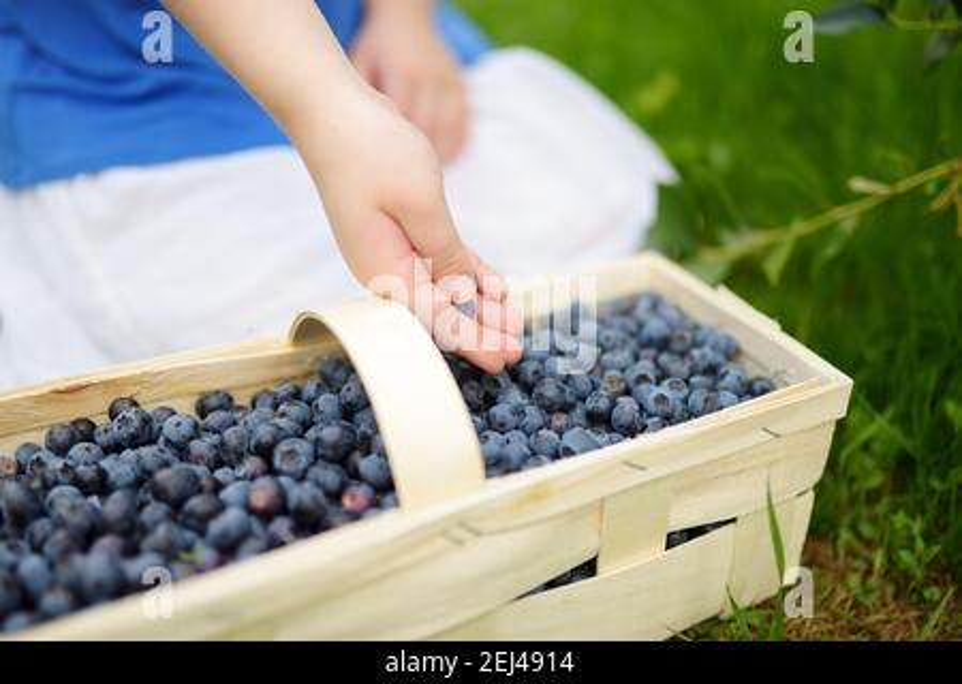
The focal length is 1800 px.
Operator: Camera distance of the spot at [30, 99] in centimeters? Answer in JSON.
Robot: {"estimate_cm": 95.1}
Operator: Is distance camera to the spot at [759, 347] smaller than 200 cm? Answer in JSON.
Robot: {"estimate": true}
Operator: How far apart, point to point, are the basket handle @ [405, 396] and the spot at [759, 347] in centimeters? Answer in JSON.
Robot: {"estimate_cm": 21.5}
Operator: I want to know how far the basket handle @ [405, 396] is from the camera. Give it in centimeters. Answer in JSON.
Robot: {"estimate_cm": 69.2}
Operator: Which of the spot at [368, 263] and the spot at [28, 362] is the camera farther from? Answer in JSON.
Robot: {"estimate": "spot at [28, 362]"}
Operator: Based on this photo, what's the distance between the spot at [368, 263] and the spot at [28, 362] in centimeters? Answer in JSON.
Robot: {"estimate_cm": 25.2}
